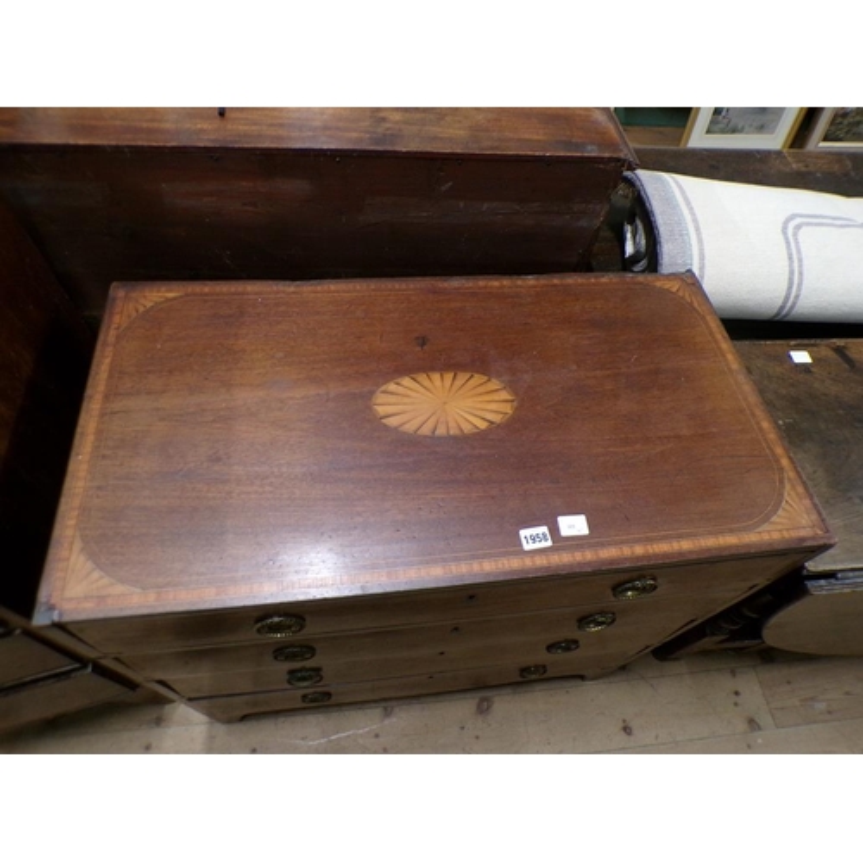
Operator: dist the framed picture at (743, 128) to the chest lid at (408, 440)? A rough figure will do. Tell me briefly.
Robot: Around 136 centimeters, point to point.
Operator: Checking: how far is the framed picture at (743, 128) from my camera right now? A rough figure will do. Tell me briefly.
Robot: It's roughly 182 centimeters from the lens.
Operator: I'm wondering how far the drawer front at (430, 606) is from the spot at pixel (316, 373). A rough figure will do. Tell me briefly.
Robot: 33 centimeters or so.
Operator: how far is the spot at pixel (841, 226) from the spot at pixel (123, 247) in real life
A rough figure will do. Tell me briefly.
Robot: It comes to 122 centimeters.
